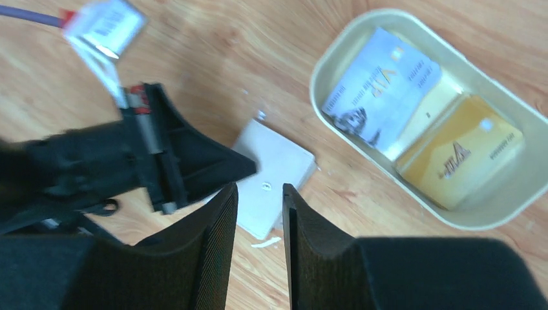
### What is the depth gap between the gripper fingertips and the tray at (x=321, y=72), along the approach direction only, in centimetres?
11.7

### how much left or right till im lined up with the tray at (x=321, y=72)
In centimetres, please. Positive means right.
4.7

